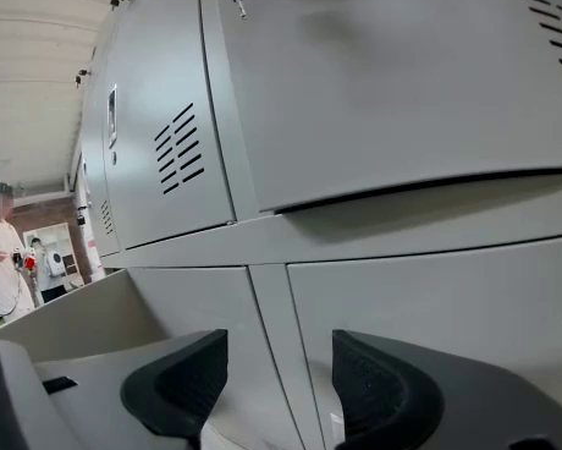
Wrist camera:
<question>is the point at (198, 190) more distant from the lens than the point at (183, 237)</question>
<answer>Nope</answer>
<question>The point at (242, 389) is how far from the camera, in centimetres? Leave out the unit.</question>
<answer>16.6</answer>
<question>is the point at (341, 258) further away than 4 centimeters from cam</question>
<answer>Yep</answer>
